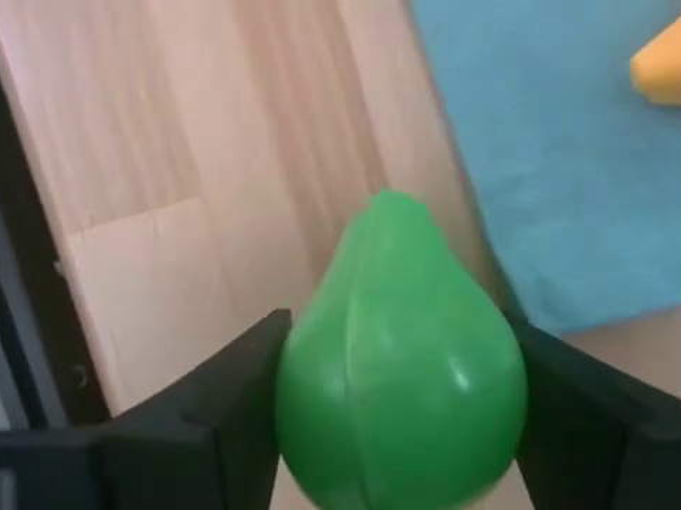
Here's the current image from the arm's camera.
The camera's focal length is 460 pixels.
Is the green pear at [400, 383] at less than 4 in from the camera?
yes
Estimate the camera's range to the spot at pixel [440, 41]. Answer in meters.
~0.101 m
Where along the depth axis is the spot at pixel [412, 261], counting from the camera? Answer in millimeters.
~81 mm
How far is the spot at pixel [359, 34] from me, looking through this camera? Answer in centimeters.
~10.6 cm
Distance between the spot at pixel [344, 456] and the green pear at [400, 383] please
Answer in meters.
~0.014 m
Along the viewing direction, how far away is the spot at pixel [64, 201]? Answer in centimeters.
~12.7 cm
